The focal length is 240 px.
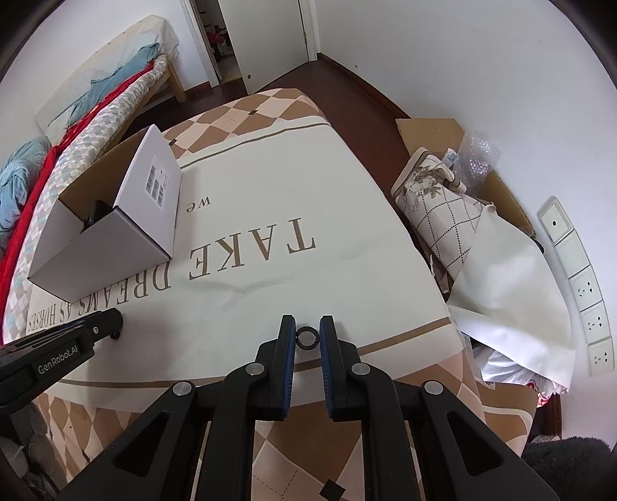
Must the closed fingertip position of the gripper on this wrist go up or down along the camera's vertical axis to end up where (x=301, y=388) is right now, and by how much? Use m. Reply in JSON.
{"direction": "down", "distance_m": 0.036}

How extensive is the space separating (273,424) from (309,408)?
0.02 meters

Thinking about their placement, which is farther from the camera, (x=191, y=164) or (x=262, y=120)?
(x=262, y=120)

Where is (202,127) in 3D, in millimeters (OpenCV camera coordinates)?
(-147, -191, 274)

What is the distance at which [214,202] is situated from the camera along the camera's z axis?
198mm

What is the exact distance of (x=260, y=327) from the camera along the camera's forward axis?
143mm

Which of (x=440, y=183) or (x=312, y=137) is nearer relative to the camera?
(x=312, y=137)

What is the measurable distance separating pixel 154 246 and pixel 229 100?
64.89 inches

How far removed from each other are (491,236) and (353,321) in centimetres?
47.6

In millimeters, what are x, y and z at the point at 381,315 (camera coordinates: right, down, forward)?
(45, 32, 137)

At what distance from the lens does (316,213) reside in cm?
17.7

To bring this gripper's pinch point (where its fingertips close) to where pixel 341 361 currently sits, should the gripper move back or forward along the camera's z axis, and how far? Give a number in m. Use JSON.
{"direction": "back", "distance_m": 0.050}

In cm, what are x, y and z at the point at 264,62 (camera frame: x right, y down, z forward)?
(-29.0, -136.5, 118.0)

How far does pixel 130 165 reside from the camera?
13.4 centimetres

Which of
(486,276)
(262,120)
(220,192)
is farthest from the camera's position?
(486,276)

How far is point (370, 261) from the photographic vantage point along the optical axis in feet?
0.51

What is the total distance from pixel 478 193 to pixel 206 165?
69.1cm

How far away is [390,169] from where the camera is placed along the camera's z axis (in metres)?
0.82

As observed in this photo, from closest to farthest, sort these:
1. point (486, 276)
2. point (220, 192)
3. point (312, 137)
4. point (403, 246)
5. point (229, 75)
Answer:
point (403, 246) < point (220, 192) < point (312, 137) < point (486, 276) < point (229, 75)

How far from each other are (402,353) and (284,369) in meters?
0.08

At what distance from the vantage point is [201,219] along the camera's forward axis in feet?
0.63

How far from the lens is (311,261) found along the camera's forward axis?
16.0 cm

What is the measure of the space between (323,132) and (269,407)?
0.25 meters

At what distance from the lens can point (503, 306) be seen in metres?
0.35

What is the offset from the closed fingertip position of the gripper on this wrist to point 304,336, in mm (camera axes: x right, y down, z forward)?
(-2, 6, 3)

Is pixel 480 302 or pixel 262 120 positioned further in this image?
pixel 480 302

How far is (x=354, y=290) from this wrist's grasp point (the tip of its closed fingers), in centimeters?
3.8
